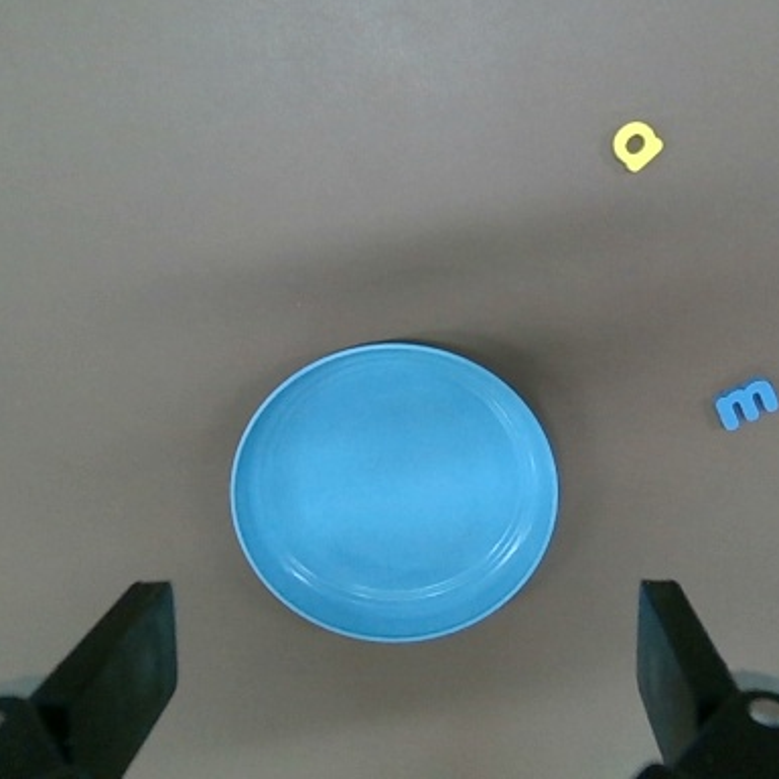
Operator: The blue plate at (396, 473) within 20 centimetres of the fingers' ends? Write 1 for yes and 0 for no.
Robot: 0
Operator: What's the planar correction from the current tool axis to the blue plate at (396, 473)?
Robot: 2.9 centimetres left, 7.5 centimetres down
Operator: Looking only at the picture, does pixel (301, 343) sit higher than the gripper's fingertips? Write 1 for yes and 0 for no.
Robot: 1
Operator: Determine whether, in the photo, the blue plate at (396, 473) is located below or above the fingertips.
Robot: above
